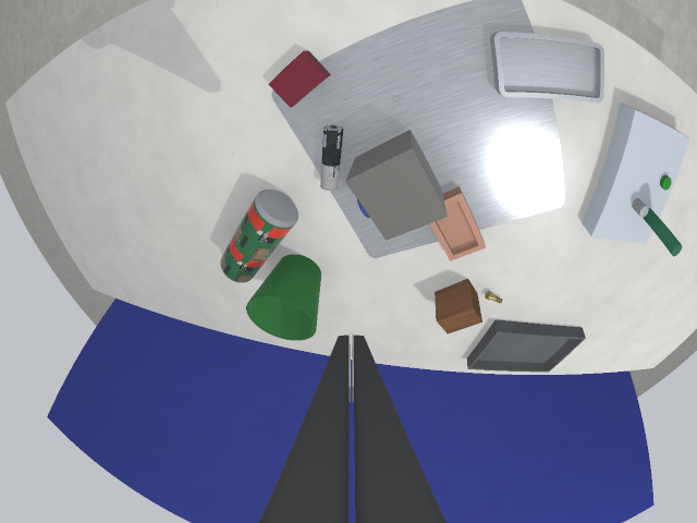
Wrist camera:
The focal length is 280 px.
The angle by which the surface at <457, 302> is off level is 90°.
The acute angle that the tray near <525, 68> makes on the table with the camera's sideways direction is 14°.
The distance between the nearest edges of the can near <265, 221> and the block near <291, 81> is 96mm.
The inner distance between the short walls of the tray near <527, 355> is 188mm.
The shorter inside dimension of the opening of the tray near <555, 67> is 49mm.
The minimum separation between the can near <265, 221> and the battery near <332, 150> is 41mm.
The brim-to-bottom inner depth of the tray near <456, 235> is 8mm.
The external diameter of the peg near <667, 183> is 17mm.
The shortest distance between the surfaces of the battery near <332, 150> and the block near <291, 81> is 35mm.
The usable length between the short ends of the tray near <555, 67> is 105mm.
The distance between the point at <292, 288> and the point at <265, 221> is 86mm.
